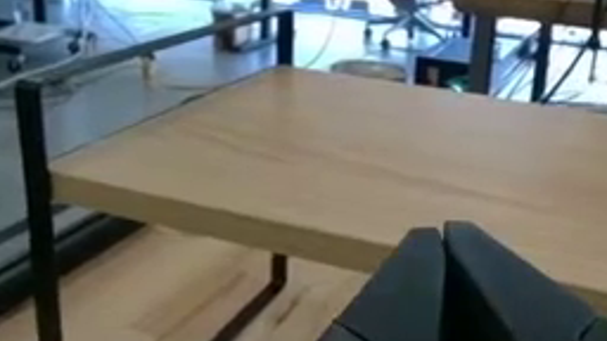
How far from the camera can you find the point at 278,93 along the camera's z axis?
406mm

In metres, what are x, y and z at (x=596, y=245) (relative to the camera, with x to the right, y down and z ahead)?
(0.098, 0.025, 0.251)

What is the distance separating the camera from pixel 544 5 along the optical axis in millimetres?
1912

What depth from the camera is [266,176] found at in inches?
11.76

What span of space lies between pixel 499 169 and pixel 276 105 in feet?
0.396

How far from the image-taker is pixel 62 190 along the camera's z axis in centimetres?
29.2

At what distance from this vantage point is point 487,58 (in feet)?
6.840

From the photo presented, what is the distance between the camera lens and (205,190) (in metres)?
0.281

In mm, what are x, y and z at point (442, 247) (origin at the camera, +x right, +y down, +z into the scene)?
(18, 10, 96)

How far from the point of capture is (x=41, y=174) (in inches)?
11.36

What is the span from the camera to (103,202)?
0.287 m

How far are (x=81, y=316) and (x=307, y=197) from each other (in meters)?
0.242

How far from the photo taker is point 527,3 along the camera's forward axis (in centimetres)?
193.7

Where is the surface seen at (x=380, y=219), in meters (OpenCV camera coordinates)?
(0.027, 0.016, 0.264)

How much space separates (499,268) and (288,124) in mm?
273
